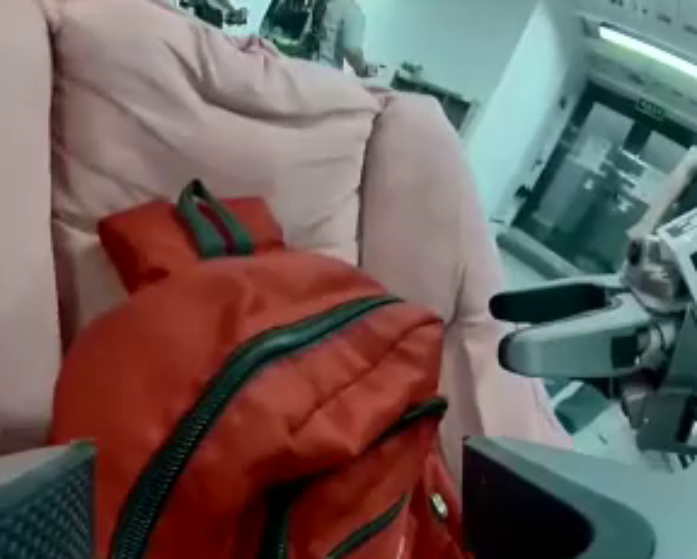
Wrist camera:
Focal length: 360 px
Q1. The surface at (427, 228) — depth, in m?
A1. Roughly 0.459 m

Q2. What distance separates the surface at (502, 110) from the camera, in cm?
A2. Roughly 318.6 cm

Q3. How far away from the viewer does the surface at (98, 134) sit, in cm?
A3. Roughly 22.1 cm

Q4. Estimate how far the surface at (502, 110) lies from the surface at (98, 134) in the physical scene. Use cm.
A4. Roughly 368.3 cm

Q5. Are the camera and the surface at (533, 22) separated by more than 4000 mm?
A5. No

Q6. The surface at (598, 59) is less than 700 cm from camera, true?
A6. Yes

